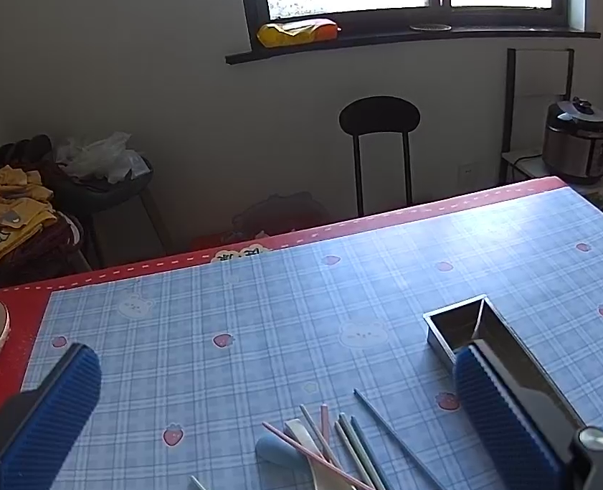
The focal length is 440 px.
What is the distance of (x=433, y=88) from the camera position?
1.476m

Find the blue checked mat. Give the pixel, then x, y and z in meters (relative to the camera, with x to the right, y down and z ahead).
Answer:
(208, 311), at (-0.140, 0.100, 0.653)

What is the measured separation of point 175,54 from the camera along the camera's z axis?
4.036ft

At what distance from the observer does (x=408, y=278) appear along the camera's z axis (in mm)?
668

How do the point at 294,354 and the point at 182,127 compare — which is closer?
the point at 294,354

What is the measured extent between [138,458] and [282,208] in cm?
114.8

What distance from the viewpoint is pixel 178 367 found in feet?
1.855

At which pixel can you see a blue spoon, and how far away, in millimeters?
[279, 452], 435 millimeters

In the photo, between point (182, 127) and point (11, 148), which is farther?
point (182, 127)

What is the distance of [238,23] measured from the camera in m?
1.226

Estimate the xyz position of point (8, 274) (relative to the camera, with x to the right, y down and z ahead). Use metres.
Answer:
(-0.618, 0.069, 0.789)

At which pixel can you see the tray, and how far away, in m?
(466, 328), 0.567 m

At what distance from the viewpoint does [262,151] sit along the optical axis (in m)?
1.455

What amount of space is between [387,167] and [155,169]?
0.812 metres

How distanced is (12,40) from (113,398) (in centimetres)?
118.5

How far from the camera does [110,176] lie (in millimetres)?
1136

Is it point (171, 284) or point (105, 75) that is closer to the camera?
point (171, 284)

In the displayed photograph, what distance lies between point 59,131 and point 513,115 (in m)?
1.699

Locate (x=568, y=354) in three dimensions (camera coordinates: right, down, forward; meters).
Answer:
(0.356, 0.149, 0.500)

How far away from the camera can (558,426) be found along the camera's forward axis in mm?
74
